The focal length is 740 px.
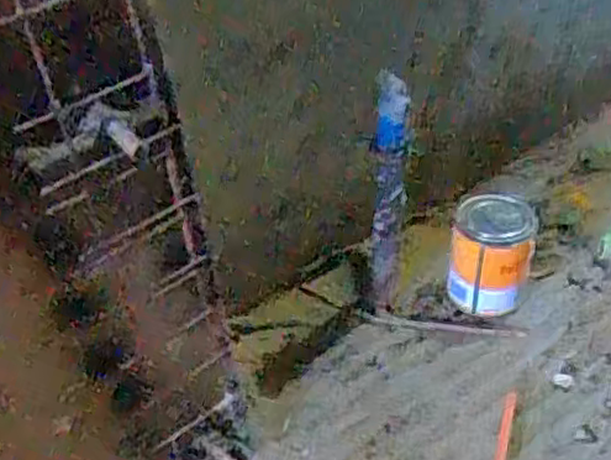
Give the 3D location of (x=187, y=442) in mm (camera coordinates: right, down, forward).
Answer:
(-108, 193, 672)

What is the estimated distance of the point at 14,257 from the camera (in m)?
0.613

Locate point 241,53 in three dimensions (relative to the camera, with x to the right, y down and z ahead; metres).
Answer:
(-0.052, -0.144, 0.623)

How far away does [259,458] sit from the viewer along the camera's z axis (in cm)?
68.5

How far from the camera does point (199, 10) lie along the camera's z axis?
2.000 ft

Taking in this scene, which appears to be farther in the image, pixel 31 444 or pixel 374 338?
pixel 374 338

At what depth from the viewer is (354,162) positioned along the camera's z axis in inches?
28.60

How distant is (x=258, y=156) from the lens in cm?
72.8

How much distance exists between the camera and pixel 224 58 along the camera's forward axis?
642mm

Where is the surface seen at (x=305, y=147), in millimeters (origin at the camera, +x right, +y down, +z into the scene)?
(1, -78, 715)

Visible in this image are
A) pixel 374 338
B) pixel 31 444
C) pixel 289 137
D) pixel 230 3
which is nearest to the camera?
pixel 230 3

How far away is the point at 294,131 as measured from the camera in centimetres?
69.7

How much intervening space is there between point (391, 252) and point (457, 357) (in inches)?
5.38

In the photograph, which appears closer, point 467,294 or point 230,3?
point 230,3

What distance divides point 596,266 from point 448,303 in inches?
7.08

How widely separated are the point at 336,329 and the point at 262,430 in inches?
5.59

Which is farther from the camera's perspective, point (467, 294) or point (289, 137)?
point (467, 294)

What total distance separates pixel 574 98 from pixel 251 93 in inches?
18.79

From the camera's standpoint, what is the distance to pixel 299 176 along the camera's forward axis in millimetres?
745

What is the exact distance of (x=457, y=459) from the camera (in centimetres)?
67.9

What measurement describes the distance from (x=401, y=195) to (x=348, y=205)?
0.184ft

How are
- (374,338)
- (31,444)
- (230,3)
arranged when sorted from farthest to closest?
(374,338) > (31,444) > (230,3)

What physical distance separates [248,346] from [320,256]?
13.4 centimetres
